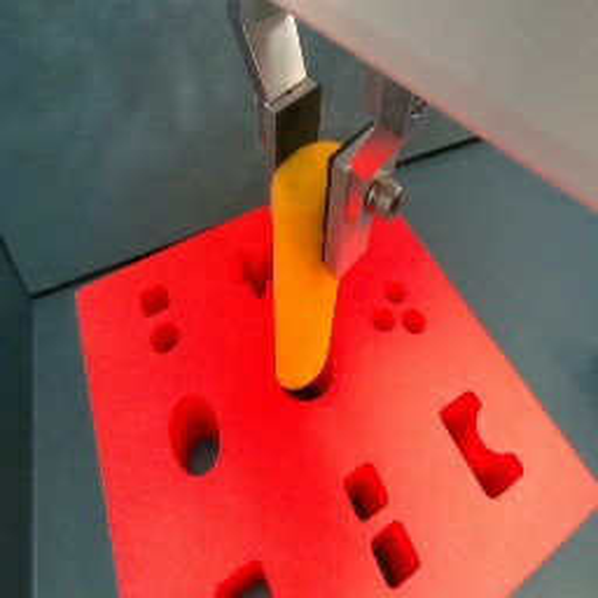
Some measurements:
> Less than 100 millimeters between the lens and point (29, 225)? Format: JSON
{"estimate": false}
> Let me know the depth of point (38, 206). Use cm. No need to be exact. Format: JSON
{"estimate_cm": 29}
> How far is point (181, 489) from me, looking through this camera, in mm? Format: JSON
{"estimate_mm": 186}
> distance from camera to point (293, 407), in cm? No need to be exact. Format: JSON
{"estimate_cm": 21}
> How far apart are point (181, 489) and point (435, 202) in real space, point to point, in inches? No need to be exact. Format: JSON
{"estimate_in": 12}
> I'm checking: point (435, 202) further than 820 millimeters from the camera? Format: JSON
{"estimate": false}
